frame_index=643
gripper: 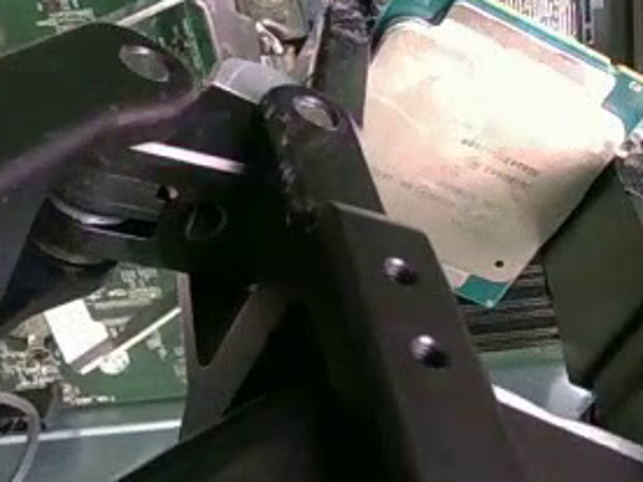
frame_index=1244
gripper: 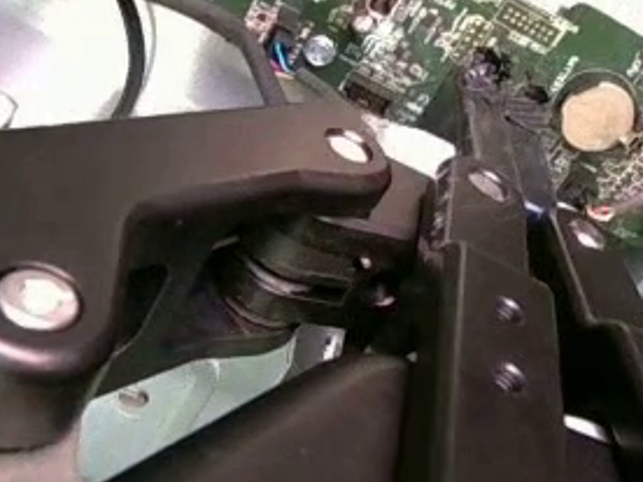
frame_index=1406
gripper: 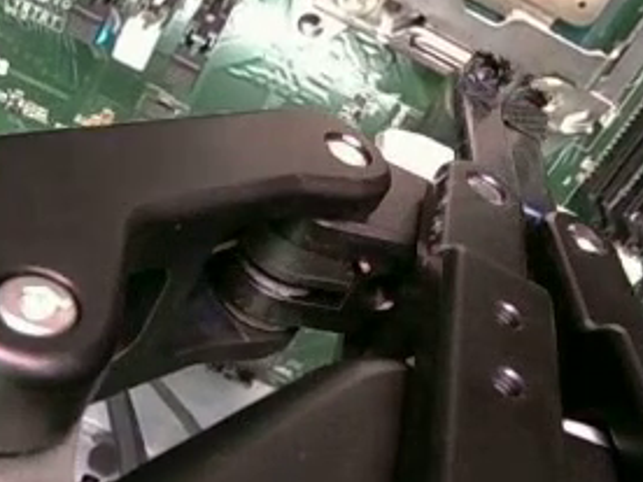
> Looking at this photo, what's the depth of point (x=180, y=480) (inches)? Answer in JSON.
{"estimate_in": 2.7}
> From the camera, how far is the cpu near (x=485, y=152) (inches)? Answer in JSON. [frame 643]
{"estimate_in": 5.6}
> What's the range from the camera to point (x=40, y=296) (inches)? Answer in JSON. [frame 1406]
{"estimate_in": 2.9}
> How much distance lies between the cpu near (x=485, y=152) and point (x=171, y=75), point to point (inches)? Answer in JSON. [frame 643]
{"estimate_in": 2.2}
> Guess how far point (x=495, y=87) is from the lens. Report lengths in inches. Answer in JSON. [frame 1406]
{"estimate_in": 6.4}
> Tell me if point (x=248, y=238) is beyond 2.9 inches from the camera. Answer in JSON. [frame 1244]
{"estimate": true}
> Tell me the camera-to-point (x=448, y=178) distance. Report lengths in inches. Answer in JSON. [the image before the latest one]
{"estimate_in": 4.8}
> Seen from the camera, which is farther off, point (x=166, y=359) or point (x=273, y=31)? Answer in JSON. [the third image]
{"estimate": "point (x=273, y=31)"}
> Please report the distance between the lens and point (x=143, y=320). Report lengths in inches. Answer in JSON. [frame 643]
{"estimate_in": 9.6}
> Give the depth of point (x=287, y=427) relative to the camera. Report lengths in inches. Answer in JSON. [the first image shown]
{"estimate_in": 3.1}
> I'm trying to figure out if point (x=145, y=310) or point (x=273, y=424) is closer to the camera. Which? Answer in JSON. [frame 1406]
{"estimate": "point (x=273, y=424)"}
